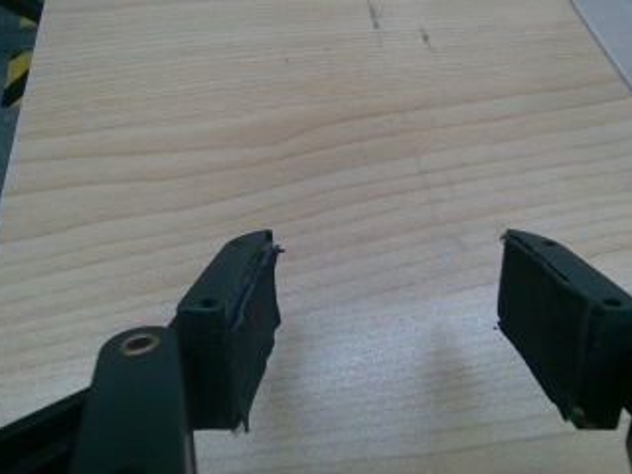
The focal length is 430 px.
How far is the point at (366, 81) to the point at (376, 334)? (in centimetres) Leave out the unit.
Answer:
10.9
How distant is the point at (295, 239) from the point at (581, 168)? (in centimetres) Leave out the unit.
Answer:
11.1
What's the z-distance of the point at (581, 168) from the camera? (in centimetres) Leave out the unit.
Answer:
15.5
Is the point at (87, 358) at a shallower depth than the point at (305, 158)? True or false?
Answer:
true
